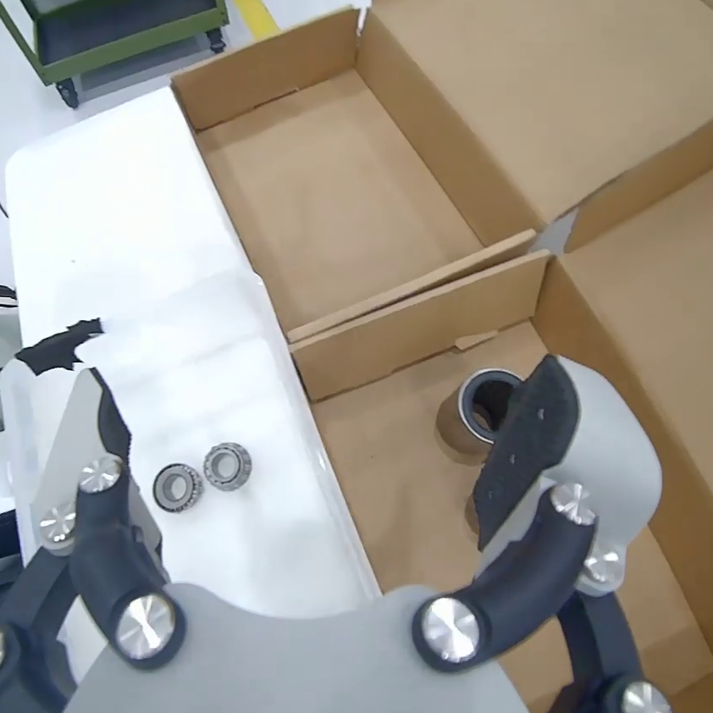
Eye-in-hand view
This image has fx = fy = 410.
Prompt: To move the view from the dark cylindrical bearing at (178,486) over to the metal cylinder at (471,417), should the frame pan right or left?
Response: Right

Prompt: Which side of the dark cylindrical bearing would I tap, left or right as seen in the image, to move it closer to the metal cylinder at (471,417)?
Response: Left

